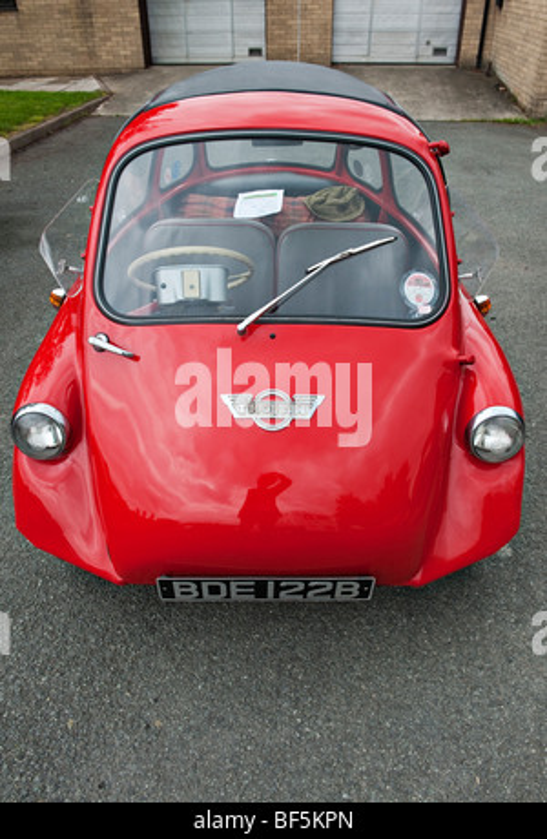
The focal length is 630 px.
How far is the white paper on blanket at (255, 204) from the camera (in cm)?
283.2
